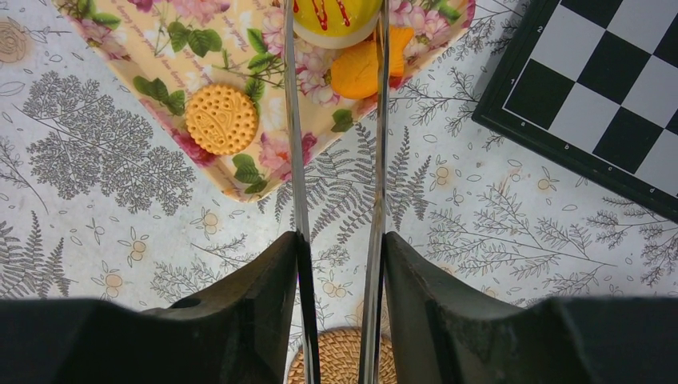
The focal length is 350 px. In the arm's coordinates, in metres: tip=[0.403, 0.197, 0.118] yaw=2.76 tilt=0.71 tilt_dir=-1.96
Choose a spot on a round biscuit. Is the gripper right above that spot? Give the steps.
Round biscuit: at (222, 118)
Where the gripper would land: (340, 195)
Gap right in the picture ≈ -0.080 m
Gap up in the picture ≈ 0.056 m
Picture right, in the arm's axes = (cos(yaw), sin(yaw)) = (cos(2.76), sin(2.76)) = (-0.928, 0.372)
Picture up, in the arm's axes = (-sin(yaw), cos(yaw)) = (-0.372, -0.928)
Move = gap right × picture right + gap up × picture up = -0.080 × (-0.928, 0.372) + 0.056 × (-0.372, -0.928) = (0.053, -0.082) m
New position = tip + move = (0.403, 0.197) + (0.053, -0.082) = (0.456, 0.115) m
Distance to move = √(0.053² + (-0.082)²) = 0.098 m
Lined up (within 0.02 m)? 0.098 ≥ 0.02, so no
